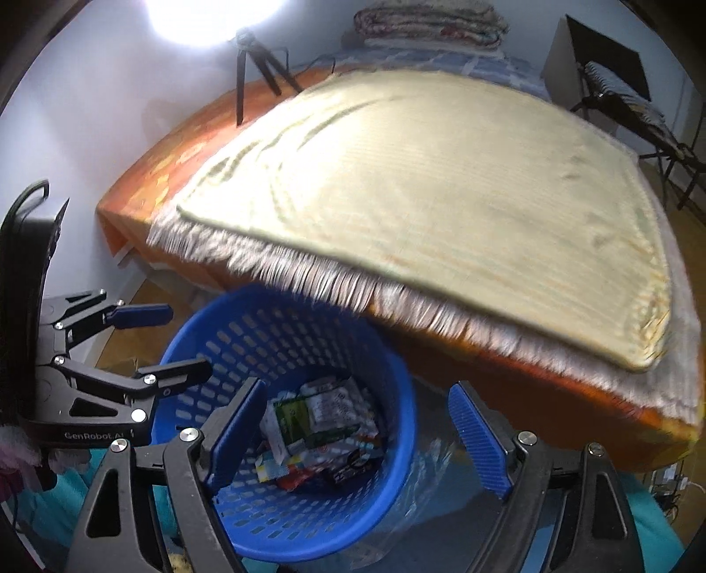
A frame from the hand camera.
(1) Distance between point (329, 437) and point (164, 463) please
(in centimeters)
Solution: about 30.8 centimeters
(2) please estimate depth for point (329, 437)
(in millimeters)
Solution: about 328 millimeters
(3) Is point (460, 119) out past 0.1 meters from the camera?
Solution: yep
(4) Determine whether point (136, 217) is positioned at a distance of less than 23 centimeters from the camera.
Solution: nope
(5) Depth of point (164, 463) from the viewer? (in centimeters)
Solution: about 5.1 centimeters
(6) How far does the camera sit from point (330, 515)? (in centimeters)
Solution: about 21.0 centimeters
